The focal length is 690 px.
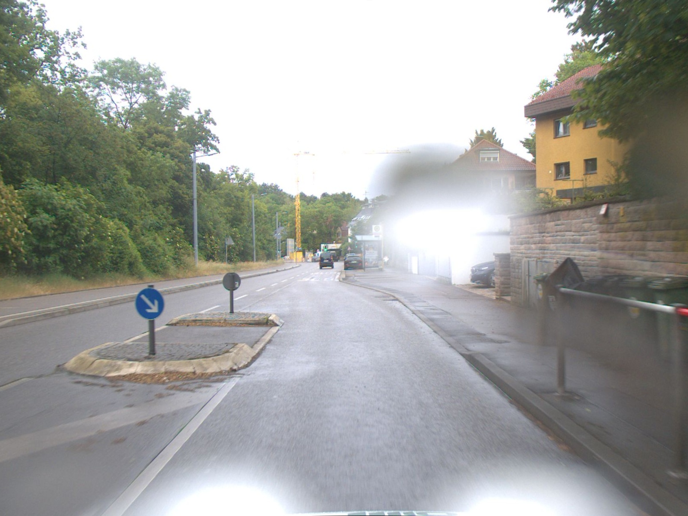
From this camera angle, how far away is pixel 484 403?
23.5 ft

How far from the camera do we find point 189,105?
66018 mm

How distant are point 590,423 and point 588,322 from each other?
7154 millimetres

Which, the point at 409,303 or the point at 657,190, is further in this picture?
the point at 409,303

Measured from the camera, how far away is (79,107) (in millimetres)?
36569

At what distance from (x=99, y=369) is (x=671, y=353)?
7366 mm

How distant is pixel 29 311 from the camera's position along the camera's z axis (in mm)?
17043

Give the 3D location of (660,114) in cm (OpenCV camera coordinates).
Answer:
(420, -182, 908)

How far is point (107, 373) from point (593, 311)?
8.17m

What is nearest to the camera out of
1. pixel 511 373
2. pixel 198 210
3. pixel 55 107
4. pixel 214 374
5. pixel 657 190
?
pixel 511 373

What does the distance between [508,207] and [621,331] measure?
68.4 ft

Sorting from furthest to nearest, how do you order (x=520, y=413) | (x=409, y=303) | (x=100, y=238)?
(x=100, y=238) → (x=409, y=303) → (x=520, y=413)

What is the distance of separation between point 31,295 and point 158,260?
16.9 metres

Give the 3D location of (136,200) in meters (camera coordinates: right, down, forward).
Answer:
(-13.78, -3.66, 46.55)

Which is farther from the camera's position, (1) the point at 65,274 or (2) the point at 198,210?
(2) the point at 198,210

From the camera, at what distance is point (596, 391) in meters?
7.04

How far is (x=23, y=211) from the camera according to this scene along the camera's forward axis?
85.9 ft

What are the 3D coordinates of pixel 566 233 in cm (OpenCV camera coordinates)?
(487, -51, 1503)

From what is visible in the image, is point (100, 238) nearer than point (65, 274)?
No

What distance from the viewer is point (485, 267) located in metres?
28.0

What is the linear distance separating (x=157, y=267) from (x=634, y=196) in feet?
110

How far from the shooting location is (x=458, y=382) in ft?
27.3

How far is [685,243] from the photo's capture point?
982cm
